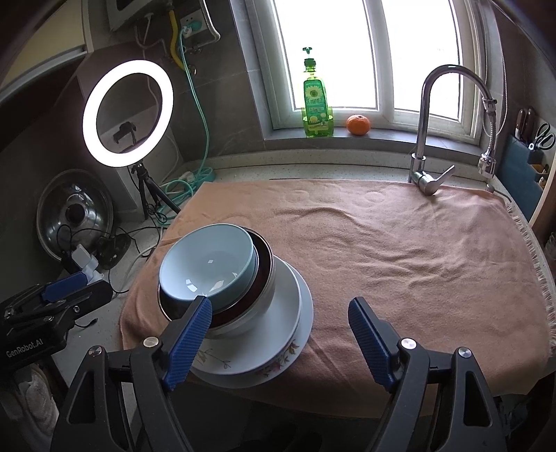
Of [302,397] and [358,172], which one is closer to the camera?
[302,397]

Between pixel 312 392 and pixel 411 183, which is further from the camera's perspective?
pixel 411 183

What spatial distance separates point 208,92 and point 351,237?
609 millimetres

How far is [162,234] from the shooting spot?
0.518m

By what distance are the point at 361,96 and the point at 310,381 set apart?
2.563 feet

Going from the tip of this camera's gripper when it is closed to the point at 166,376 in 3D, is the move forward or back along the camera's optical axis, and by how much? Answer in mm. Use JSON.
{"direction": "back", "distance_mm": 70}

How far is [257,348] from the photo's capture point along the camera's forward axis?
8.51 inches

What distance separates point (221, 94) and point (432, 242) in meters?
0.682

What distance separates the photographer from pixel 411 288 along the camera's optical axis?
0.268m

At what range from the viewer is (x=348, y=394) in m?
0.204

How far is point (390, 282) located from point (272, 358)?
202mm

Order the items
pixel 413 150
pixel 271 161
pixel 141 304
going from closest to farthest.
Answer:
pixel 141 304, pixel 413 150, pixel 271 161

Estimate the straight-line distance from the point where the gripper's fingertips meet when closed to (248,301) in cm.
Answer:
7.1

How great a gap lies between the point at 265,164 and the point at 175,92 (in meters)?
0.428

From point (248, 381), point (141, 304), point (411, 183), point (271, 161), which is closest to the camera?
point (248, 381)

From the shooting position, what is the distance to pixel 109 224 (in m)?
0.572

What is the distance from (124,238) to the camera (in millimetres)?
534

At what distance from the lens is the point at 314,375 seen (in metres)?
0.222

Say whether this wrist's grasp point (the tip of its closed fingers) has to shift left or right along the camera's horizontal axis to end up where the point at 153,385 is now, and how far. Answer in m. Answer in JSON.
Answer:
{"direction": "left", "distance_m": 0.042}

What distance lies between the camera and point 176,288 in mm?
202

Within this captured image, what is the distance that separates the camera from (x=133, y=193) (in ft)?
1.839

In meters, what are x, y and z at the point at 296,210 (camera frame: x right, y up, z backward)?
(0.034, 0.063, -0.427)

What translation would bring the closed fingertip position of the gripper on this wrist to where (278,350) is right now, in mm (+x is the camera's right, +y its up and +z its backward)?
(-2, -75, -71)

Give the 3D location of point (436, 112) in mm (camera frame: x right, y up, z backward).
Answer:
(580, 476, -519)

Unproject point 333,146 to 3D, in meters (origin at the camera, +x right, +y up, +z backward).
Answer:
(0.162, 0.287, -0.590)

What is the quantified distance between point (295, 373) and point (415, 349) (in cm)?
20.5

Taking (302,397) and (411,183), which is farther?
(411,183)
